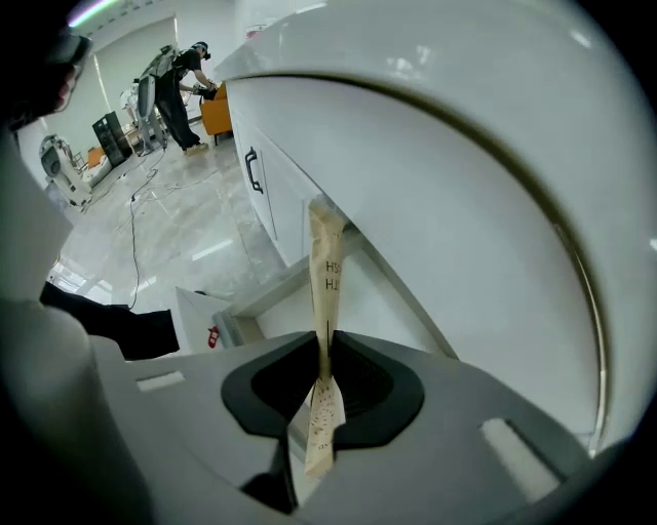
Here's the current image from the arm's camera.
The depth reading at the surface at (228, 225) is 84 centimeters.
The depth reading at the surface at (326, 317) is 10 centimeters.
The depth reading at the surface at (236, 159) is 121 centimeters.
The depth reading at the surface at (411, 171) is 7 centimeters.
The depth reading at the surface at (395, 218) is 10 centimeters.
